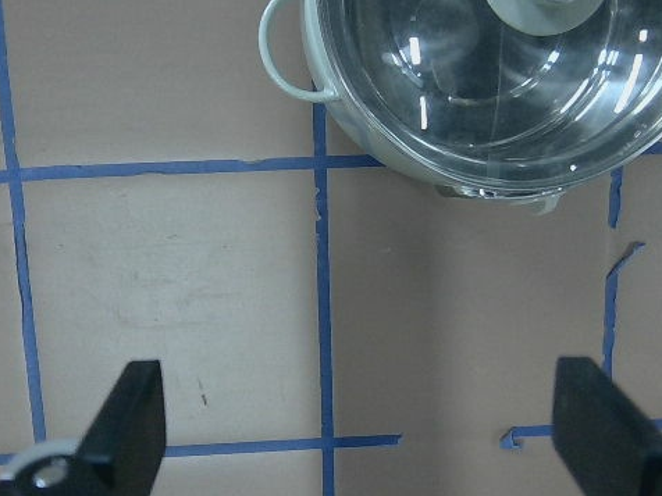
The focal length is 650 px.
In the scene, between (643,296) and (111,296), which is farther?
(643,296)

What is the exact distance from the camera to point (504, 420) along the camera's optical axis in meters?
0.570

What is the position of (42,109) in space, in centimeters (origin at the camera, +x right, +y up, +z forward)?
(-22.1, 10.7, 48.8)

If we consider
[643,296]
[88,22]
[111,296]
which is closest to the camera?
[88,22]

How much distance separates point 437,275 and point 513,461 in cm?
18.2

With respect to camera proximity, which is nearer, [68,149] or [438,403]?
[68,149]

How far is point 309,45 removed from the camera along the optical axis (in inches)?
15.03

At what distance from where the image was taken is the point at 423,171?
396mm

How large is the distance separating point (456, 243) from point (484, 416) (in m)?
0.153

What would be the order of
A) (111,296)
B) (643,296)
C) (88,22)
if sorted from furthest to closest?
(643,296) > (111,296) > (88,22)

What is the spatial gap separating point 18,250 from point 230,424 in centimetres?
22.3

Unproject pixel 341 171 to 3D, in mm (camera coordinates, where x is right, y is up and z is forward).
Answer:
(8, 61, 517)

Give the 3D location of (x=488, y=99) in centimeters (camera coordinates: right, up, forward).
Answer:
(11.4, 10.8, 47.1)

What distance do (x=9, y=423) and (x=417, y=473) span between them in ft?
1.139

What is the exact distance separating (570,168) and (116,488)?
1.119ft

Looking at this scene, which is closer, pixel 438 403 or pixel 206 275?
pixel 206 275

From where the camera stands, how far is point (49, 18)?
47.5 cm

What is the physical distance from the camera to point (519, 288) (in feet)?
1.796

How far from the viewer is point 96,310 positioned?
1.721 ft

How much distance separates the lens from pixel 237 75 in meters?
0.496

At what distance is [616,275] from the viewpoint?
0.552 m

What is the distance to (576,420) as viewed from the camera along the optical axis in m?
0.136

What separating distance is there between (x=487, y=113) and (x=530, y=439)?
290 millimetres
